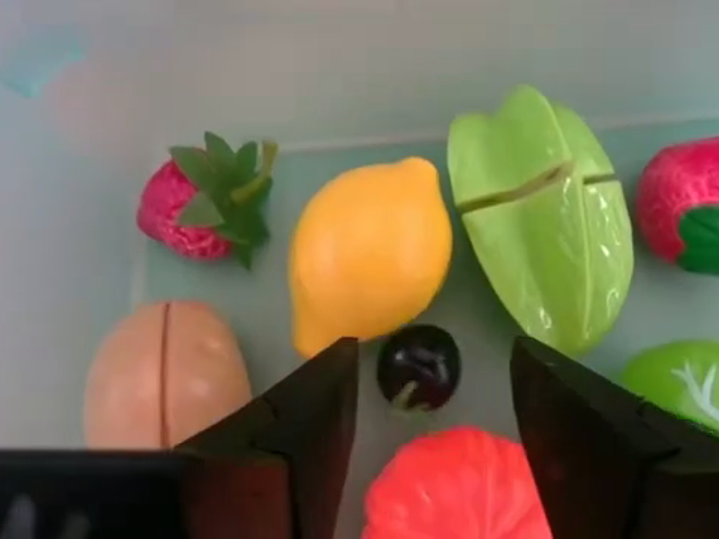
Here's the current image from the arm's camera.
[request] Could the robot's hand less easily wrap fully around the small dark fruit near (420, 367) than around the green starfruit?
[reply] no
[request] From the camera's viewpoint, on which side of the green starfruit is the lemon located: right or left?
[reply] left
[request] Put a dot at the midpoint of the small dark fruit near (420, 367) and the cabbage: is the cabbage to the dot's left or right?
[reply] right
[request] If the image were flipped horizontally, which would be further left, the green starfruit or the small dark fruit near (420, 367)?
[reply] the green starfruit
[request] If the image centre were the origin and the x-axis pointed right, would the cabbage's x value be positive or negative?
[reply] positive
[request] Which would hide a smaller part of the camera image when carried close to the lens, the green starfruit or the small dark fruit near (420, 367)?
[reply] the small dark fruit
